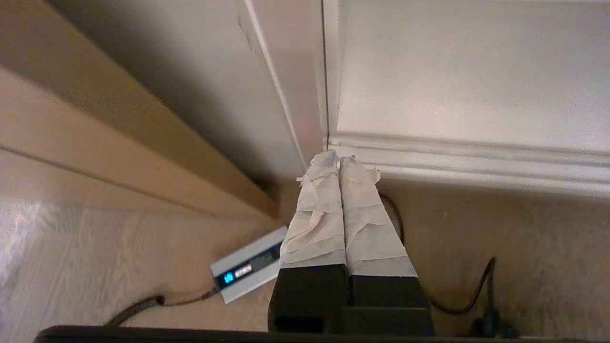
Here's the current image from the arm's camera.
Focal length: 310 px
the spot at <240, 144> depth (from camera)	597mm
depth to the spot at <231, 152>	631mm
distance from the spot at <240, 144> to the spot at <448, 275>	596mm
camera range to the spot at <556, 110>	780mm
camera-to-spot at <200, 146> distance	392mm
Euclidean the spot at <231, 152>–the spot at <556, 110>	808mm
